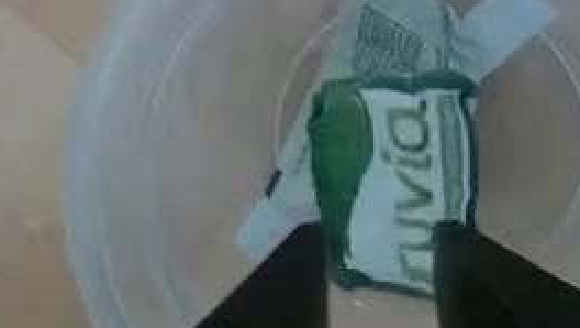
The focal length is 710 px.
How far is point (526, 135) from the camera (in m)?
0.146
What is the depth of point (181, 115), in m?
0.163
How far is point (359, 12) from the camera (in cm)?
13.6
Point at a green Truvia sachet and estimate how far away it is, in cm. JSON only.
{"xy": [387, 122], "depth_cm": 11.8}
